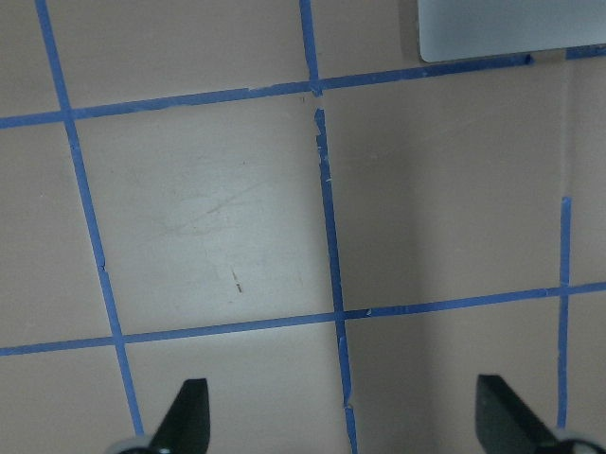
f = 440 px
How far ahead of the fingertips, along the gripper's axis, is the notebook at <511, 29>, in millimeters? No need to be exact.
=> 267 mm.
How much up or down, in end-effector terms, separates the jaws' aim from the notebook at <511, 29>, in millimeters? No need to be exact.
=> Up 211 mm.
Left or right: which way must the jaws travel to line up with the notebook at <511, 29>?
=> Right.
